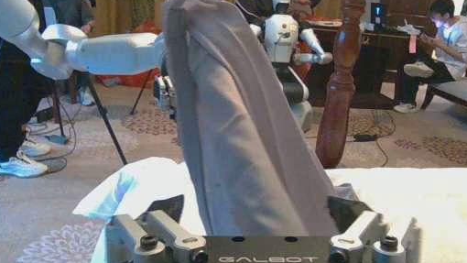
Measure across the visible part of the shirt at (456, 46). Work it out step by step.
True size: about 56.7 cm
Opposite edges: (456, 23), (456, 79)
Size in the image = 79 - 23 = 56 px
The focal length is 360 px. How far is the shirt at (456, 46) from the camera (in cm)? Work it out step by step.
Depth = focal length * true size / size in the image = 360 * 56.7 / 56 = 364.5 cm
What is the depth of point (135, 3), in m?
4.645
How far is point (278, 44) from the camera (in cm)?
293.2
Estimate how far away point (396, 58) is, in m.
4.093
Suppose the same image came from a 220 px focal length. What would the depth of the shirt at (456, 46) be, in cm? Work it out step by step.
Depth = focal length * true size / size in the image = 220 * 56.7 / 56 = 222.8 cm
